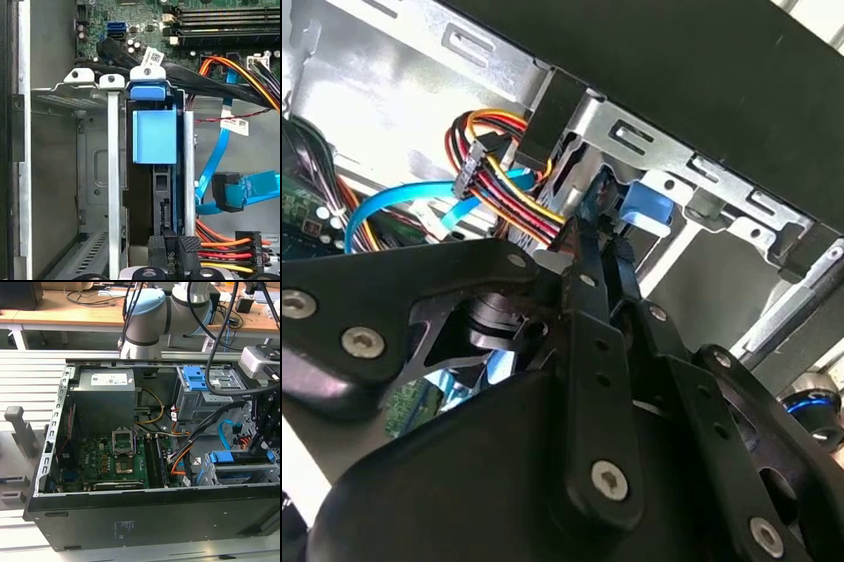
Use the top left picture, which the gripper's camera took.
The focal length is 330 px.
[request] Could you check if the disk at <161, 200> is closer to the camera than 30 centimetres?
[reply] Yes.
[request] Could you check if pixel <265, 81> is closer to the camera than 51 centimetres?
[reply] Yes.
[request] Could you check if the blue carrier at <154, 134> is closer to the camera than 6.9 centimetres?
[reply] No.
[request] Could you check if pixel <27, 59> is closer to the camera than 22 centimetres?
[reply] Yes.
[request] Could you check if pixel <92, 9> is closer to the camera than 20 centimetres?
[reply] No.
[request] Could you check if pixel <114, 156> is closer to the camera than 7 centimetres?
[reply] No.
